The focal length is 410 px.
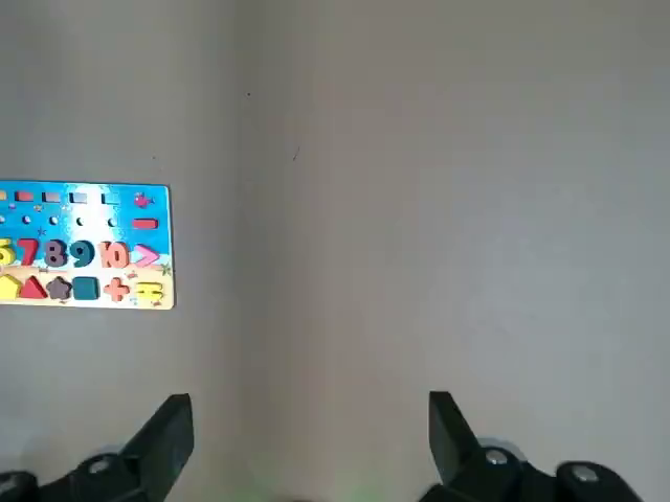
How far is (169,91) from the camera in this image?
53.2 centimetres

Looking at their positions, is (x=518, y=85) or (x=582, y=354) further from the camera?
(x=582, y=354)

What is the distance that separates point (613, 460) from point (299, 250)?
1.891 ft

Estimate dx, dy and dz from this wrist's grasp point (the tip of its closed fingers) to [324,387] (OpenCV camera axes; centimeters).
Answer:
(-1.0, 14.7, 45.0)

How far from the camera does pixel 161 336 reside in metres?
0.598

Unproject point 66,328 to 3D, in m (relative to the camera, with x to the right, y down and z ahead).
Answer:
(-0.402, 0.113, 0.599)

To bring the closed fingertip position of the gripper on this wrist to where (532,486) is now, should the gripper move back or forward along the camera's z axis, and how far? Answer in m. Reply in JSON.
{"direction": "back", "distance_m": 0.063}

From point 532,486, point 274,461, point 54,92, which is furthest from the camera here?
point 274,461

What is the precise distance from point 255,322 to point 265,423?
0.163m

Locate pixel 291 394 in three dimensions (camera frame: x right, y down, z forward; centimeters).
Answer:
(-6.8, 21.4, 61.0)

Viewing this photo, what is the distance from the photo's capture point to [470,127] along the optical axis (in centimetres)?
53.0

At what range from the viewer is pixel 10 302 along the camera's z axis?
1.934ft

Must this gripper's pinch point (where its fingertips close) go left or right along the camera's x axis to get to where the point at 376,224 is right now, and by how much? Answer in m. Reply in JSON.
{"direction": "right", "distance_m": 0.063}

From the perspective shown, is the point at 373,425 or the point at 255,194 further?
the point at 373,425

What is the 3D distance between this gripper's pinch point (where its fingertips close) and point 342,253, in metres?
0.415

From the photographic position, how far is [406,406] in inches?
23.93

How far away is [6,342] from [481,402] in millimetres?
718

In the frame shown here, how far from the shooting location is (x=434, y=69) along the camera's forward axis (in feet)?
1.698

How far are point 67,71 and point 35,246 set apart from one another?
0.246 metres

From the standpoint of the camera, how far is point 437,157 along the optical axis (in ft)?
1.767

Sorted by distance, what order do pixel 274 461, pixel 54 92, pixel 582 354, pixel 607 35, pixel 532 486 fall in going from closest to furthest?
pixel 532 486 < pixel 607 35 < pixel 54 92 < pixel 582 354 < pixel 274 461

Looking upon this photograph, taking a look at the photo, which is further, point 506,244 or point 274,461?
point 274,461

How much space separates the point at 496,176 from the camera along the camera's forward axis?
54.1 centimetres

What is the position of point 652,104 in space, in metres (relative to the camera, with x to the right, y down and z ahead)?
(0.407, -0.192, 0.517)

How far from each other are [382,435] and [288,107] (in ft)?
1.636

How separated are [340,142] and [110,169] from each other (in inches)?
12.55

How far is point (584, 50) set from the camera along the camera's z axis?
19.97 inches
